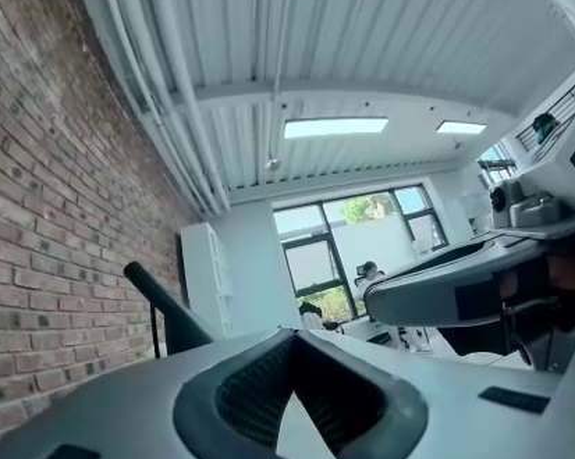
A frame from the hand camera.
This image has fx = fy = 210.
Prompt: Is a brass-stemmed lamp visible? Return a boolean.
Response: False

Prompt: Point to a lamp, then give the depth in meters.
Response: 164,316, 0.4 metres

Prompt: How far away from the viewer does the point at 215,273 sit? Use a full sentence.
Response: The camera depth at the point at 215,273 is 1.8 metres.

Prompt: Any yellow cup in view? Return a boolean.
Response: False

